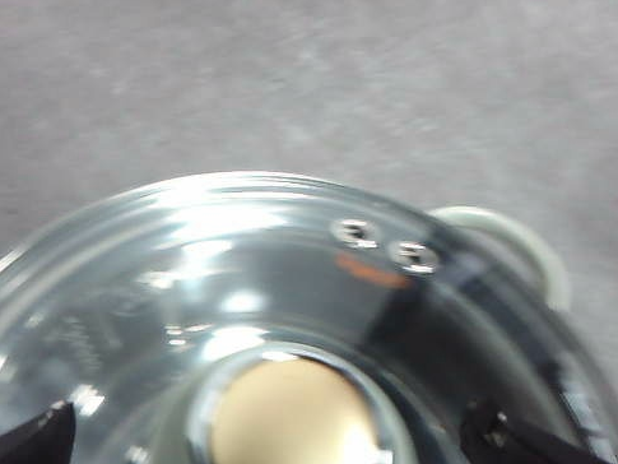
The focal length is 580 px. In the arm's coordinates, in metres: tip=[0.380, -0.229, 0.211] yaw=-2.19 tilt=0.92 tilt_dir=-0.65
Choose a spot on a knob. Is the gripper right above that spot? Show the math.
Knob: at (296, 442)
Spot straight below the gripper: (271, 424)
Gap right in the picture ~ 0.006 m
Gap up in the picture ~ -0.003 m
Picture right, in the arm's axes = (cos(yaw), sin(yaw)) = (cos(-2.19), sin(-2.19)) = (-0.580, -0.814)
Picture up, in the arm's axes = (-sin(yaw), cos(yaw)) = (0.814, -0.580)
Move = gap right * picture right + gap up * picture up = 0.006 * (-0.580, -0.814) + (-0.003) * (0.814, -0.580) = (-0.006, -0.003) m
New position = tip + move = (0.380, -0.229) + (-0.006, -0.003) = (0.374, -0.232) m
Distance to move = sqrt((-0.006)**2 + (-0.003)**2) = 0.007 m
Lined up (within 0.02 m)? 0.007 < 0.02, so yes
